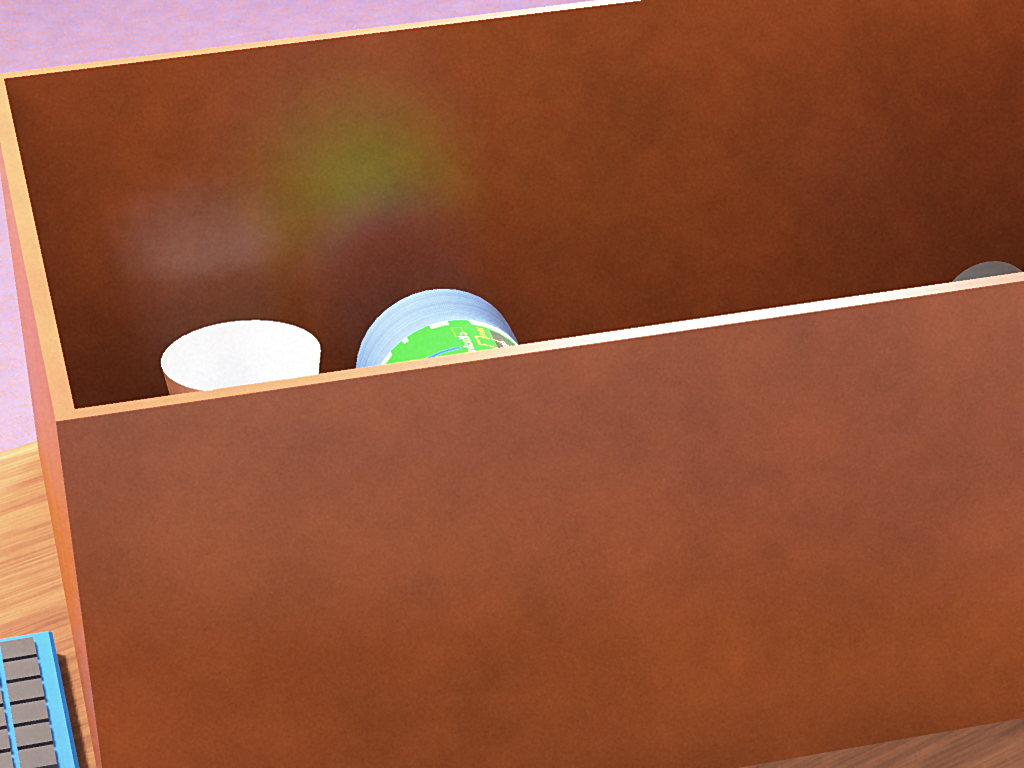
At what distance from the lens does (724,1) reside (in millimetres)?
1533

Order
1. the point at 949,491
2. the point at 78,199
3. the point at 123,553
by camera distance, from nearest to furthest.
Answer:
the point at 123,553 → the point at 949,491 → the point at 78,199

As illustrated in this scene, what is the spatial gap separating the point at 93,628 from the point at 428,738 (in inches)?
6.18

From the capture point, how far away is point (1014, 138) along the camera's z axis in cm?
161.1

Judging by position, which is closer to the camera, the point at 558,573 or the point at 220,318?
the point at 558,573

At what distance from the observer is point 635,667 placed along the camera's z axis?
1231 mm

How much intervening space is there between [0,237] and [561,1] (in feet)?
3.788

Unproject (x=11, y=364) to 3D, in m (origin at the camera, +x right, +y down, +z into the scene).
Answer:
(-0.618, -0.024, 3.518)

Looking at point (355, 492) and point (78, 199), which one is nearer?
point (355, 492)

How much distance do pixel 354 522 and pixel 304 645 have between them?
0.060 meters

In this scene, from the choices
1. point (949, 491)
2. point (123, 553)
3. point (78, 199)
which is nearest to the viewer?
point (123, 553)

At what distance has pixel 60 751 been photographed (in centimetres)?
127.8

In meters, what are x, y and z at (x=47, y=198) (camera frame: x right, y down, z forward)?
(-0.243, -0.097, 1.494)

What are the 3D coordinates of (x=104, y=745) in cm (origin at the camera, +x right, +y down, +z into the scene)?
(-17.0, 15.0, 118.6)

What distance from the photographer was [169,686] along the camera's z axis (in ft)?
3.875

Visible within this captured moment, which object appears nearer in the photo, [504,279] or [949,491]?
[949,491]

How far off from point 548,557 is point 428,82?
39.9 cm

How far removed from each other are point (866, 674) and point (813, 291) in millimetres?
406

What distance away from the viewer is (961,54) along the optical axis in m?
1.580

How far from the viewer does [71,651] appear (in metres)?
1.379

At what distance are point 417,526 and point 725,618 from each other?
0.149 meters

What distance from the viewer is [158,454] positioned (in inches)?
44.61

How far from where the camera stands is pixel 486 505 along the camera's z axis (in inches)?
46.39
